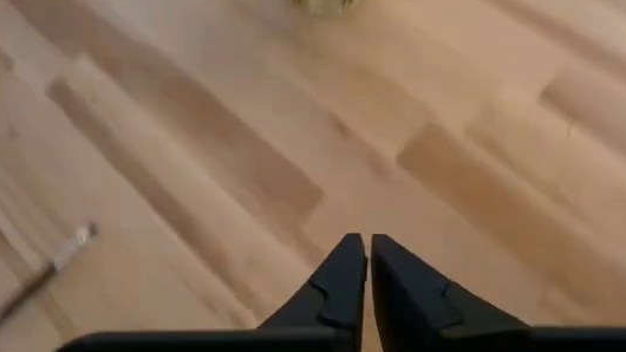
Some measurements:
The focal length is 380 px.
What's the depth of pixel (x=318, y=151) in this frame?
~26.1 cm.
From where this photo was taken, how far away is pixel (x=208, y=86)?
~29.0 cm.
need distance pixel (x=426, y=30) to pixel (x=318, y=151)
~11.7 cm.
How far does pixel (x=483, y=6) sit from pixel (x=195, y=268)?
~26.8 cm.
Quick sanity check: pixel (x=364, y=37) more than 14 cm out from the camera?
Yes.
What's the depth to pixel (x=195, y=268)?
~25.6 cm.
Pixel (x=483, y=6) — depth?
~26.6 cm.
